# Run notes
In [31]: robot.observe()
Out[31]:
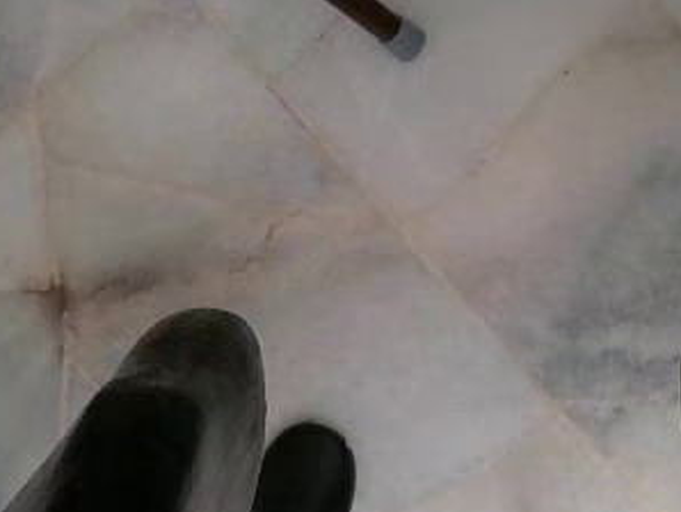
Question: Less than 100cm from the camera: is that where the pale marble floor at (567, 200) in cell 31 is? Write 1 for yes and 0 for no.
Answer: 1

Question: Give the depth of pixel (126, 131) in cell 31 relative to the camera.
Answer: Around 68.9cm.

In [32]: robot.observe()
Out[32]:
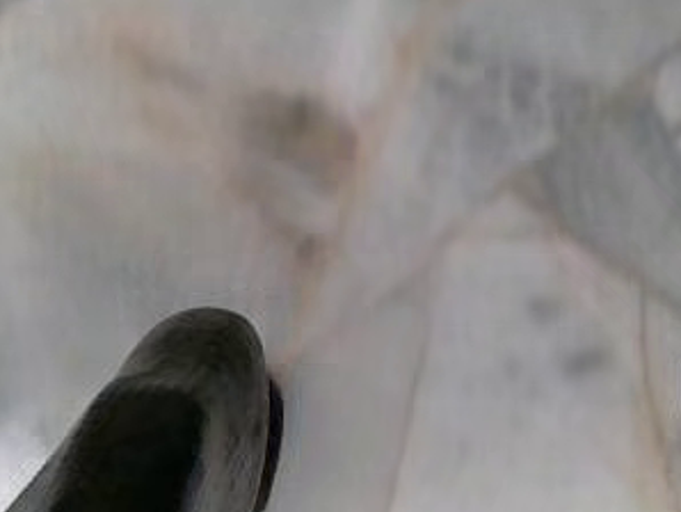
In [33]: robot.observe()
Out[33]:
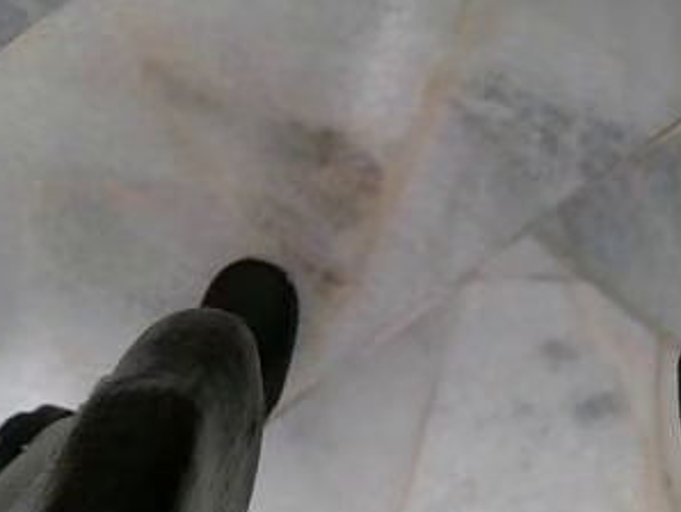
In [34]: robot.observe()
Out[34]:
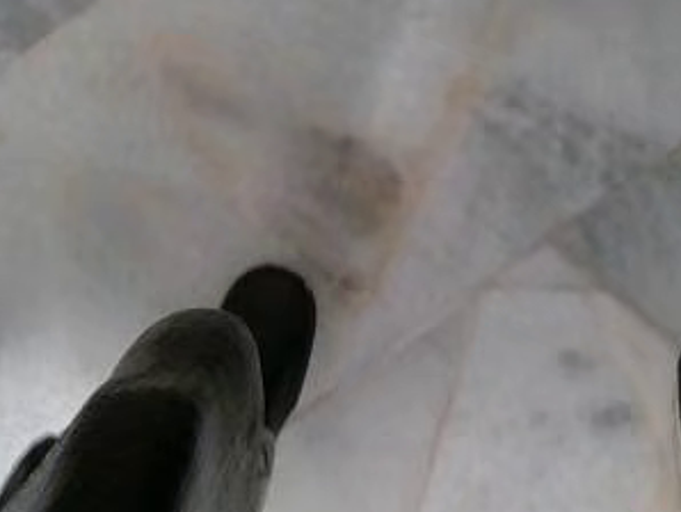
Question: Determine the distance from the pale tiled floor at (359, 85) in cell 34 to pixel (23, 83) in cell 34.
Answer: Around 23.6cm.

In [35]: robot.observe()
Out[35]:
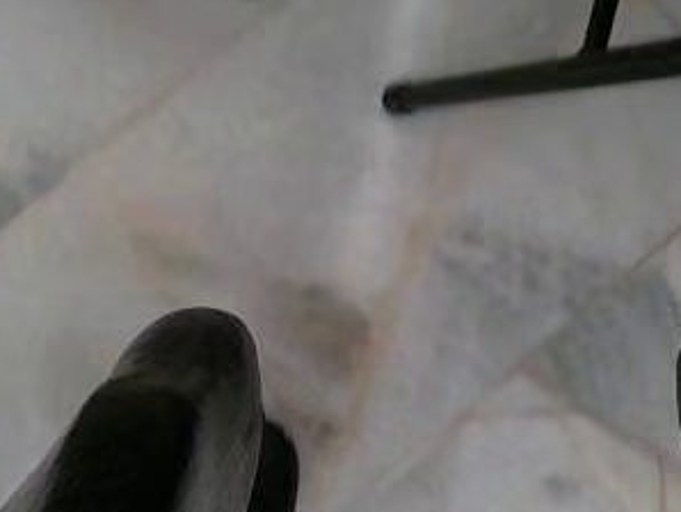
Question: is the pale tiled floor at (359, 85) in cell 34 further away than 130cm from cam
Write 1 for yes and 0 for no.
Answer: 0

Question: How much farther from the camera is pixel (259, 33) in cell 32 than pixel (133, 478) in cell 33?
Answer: 59.4cm.

